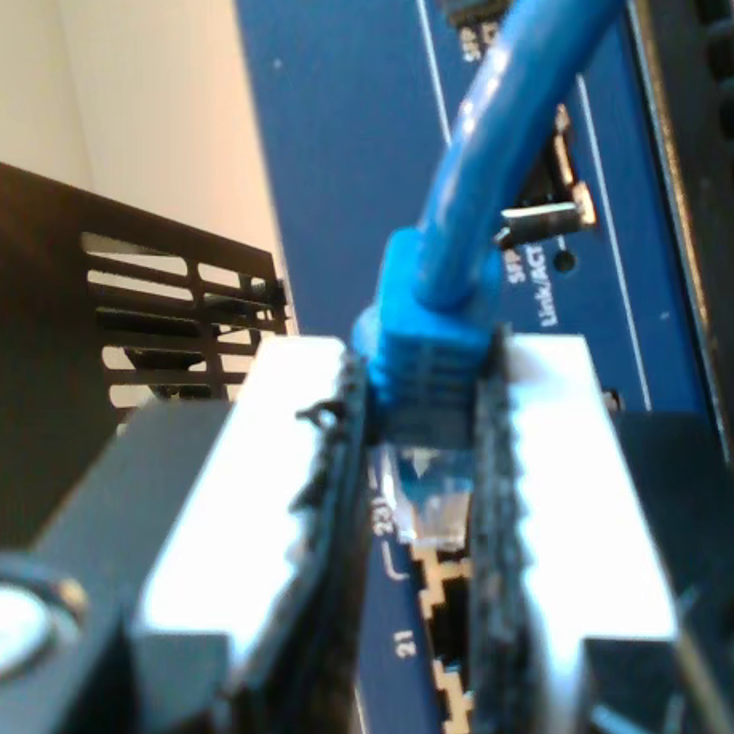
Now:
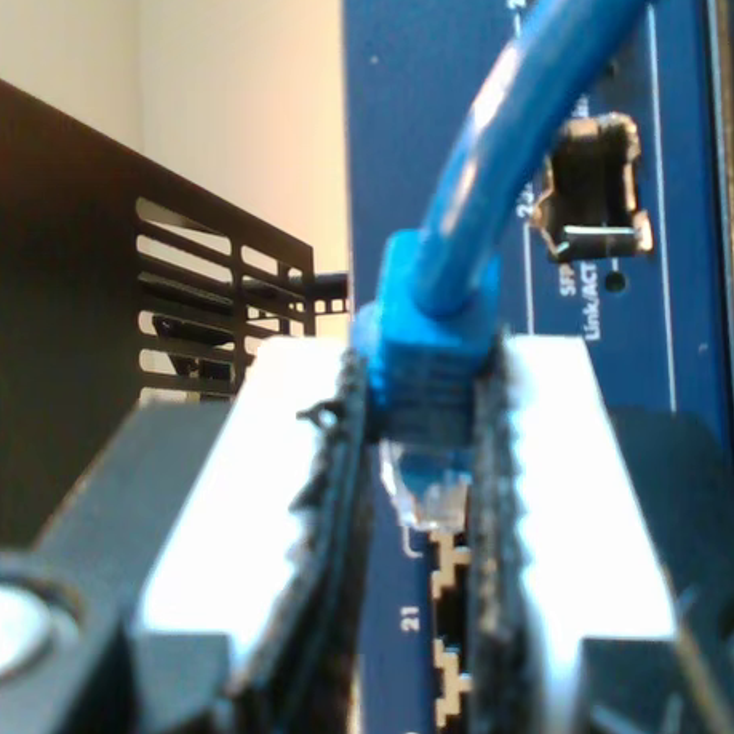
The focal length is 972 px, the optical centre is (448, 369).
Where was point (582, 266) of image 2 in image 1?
[528, 249]
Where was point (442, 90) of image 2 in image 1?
[354, 85]
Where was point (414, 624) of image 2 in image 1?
[410, 648]
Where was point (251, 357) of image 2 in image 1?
[229, 373]
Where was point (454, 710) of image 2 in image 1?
[463, 731]
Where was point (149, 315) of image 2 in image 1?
[114, 349]
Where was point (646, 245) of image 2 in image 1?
[590, 218]
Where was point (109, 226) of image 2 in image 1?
[57, 265]
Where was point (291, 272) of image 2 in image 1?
[254, 282]
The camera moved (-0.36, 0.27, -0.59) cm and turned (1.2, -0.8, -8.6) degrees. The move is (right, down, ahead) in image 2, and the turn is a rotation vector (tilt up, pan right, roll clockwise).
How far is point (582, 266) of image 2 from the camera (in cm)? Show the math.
Match in image 1: (528, 249)
Lens distortion: small
With the camera's turn undone = (528, 249) rotated by (-1.2, 0.8, 8.6) degrees = (557, 284)
Disparity in x = 557 - 582 = -25 px
Pixels from centre = 557 - 448 = 109 px
Depth = (focal length × move right - pixels from centre × move ahead) / disparity = (972 × (-0.36) - 109 × (-0.59)) / (-25) = (-349.92 - (-64.31)) / (-25) = -285.61 / (-25) = 11.4 cm
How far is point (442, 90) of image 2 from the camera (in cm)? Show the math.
Match in image 1: (354, 85)
Lens distortion: small
With the camera's turn undone = (354, 85) rotated by (-1.2, 0.8, 8.6) degrees = (410, 97)
Disparity in x = 410 - 442 = -32 px
Pixels from centre = 410 - 448 = -38 px
Depth = (focal length × move right - pixels from centre × move ahead) / disparity = (972 × (-0.36) - (-38) × (-0.59)) / (-32) = (-349.92 - 22.42) / (-32) = -372.34 / (-32) = 11.6 cm
